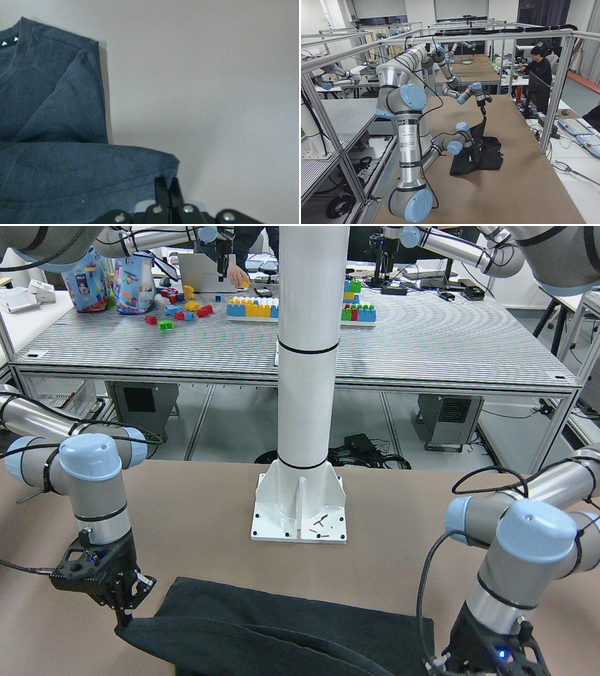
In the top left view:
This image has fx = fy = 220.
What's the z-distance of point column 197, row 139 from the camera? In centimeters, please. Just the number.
30.9
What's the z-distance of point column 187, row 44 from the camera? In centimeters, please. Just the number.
34.9
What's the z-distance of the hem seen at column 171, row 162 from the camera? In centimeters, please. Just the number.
18.7
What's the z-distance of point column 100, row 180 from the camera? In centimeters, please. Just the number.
23.3
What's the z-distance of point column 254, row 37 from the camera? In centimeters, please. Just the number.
33.8
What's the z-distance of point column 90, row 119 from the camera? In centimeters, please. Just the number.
32.4
